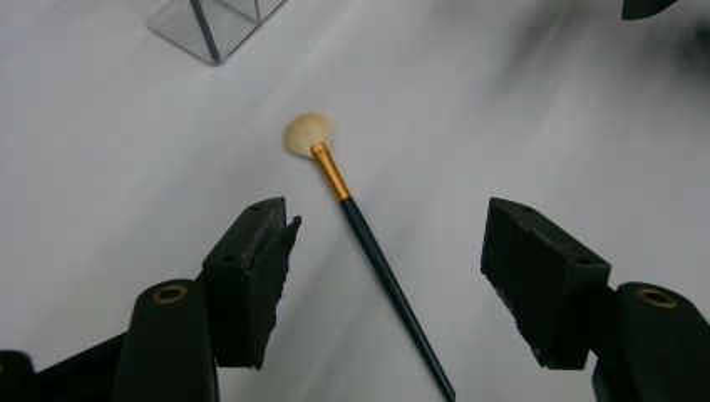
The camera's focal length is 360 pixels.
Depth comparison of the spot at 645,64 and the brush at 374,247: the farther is the spot at 645,64.
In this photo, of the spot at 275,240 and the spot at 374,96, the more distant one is the spot at 374,96.
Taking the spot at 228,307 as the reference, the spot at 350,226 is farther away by 0.118 meters.
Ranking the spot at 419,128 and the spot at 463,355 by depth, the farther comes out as the spot at 419,128.
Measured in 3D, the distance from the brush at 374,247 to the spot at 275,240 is 0.098 meters.
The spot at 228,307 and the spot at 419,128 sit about 0.168 meters from each other.
